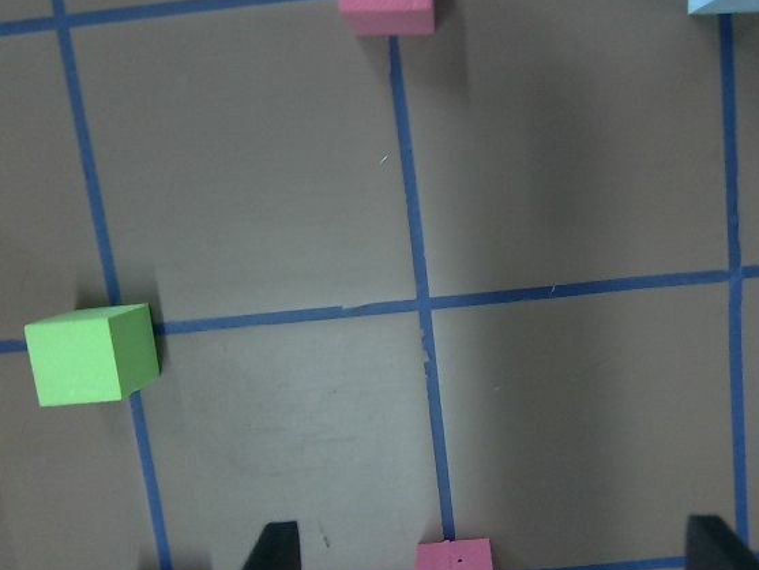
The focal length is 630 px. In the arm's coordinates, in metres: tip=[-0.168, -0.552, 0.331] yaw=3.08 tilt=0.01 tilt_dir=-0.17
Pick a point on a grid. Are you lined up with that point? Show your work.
Grid: at (737, 272)
Spot straight below the gripper: (464, 330)
Offset right in the image ≈ 0.210 m
Offset up in the image ≈ 0.042 m
Image right, in the arm's axes = (cos(yaw), sin(yaw)) = (cos(3.08), sin(3.08)) = (-0.998, 0.062)
Image up, in the arm's axes = (-sin(yaw), cos(yaw)) = (-0.062, -0.998)
Move = offset right * image right + offset up * image up = 0.210 * (-0.998, 0.062) + 0.042 * (-0.062, -0.998) = (-0.212, -0.029) m
Target = tip + move = (-0.168, -0.552) + (-0.212, -0.029) = (-0.380, -0.581) m
Length of the move = sqrt((-0.212)^2 + (-0.029)^2) = 0.214 m
Lined up (within 0.02 m)? 0.214 >= 0.02, so no
